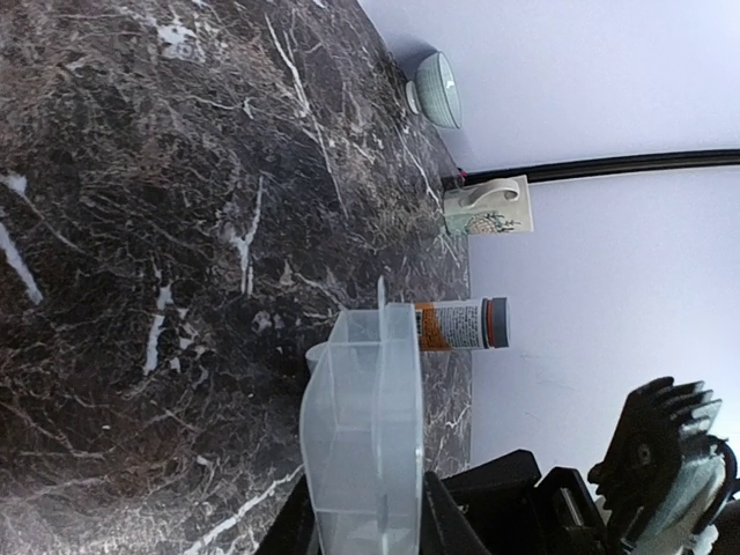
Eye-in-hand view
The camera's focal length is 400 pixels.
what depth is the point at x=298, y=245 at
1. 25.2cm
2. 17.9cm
1
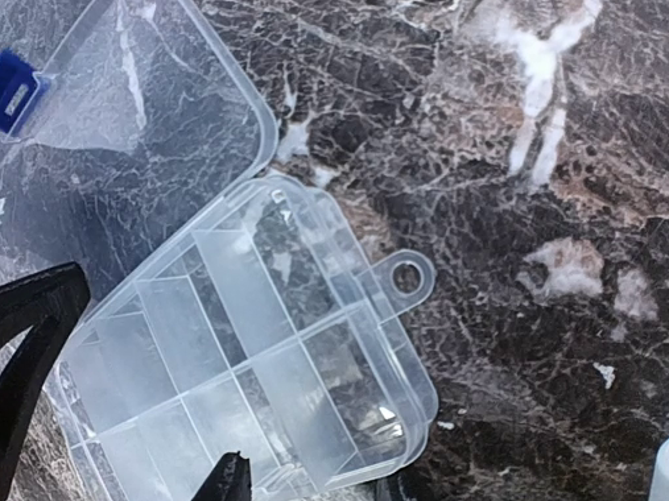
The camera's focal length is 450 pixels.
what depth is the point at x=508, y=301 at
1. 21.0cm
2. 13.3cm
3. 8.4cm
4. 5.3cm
3
